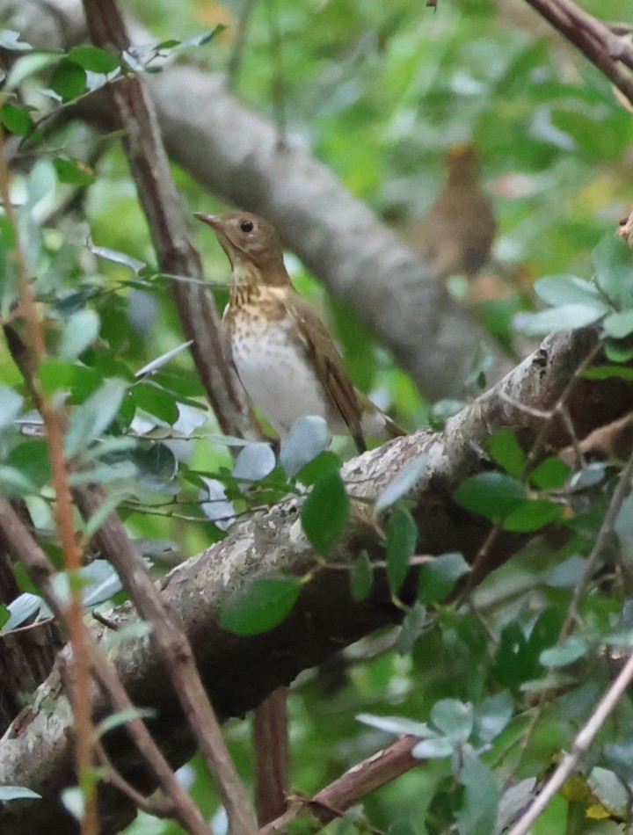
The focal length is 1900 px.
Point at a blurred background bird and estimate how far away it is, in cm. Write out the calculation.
Pixel: (457, 220)
Edges: (445, 278), (469, 142)
Apparent size = √((469 − 445)² + (278 − 142)²) = 138 px
Physical size ≈ 10.0 cm
Depth = focal length × physical size ÷ apparent size = 1900 × 10.0 ÷ 138 = 137.7 cm
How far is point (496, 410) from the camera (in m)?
0.823
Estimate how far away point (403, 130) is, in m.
1.447
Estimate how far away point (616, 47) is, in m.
0.774
